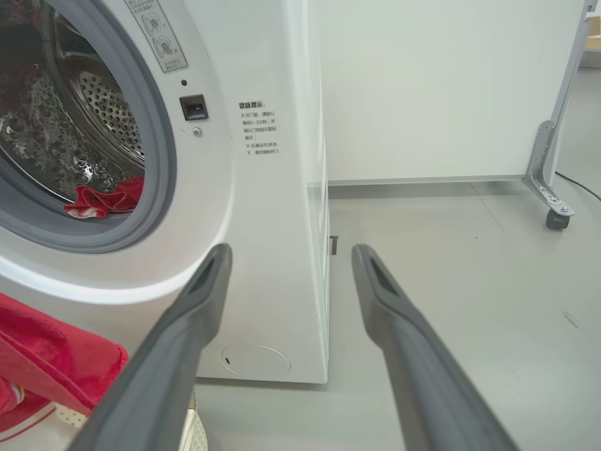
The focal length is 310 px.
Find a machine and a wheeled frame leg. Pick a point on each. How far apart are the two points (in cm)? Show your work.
Machine: pixel (52, 96), depth ≈ 57.6 cm
Wheeled frame leg: pixel (559, 215), depth ≈ 71.9 cm
Offset across the image ≈ 112.7 cm
Depth offset = 71.9 − 57.6 = 14.3 cm
Straight-line distance = √(offset across the image² + depth offset²) = √(112.7² + 14.3²) = 113.6 cm
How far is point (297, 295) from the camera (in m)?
0.362
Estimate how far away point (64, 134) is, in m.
0.587
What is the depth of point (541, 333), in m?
0.530
